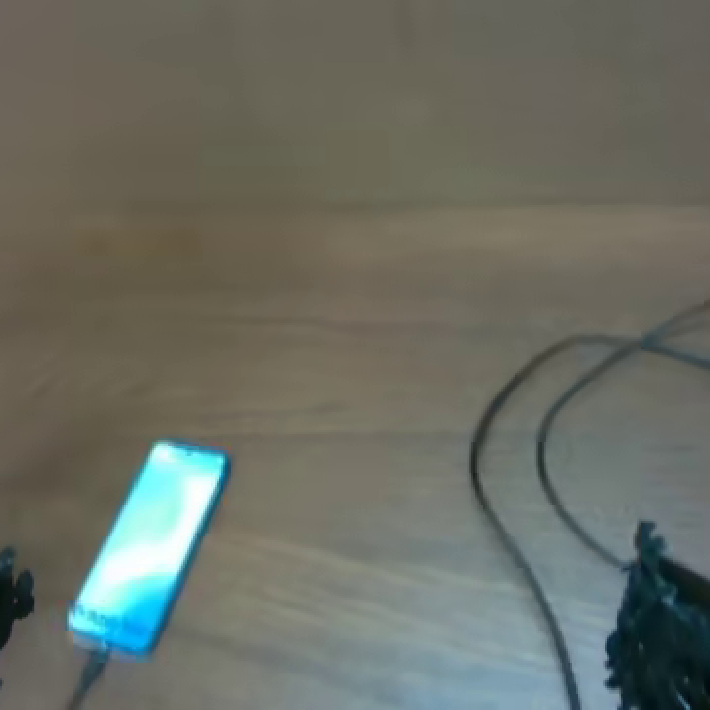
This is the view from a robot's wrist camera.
Input: the phone relative to the jaws, all three axes please
Output: left 14.2 cm / down 28.6 cm / forward 28.4 cm
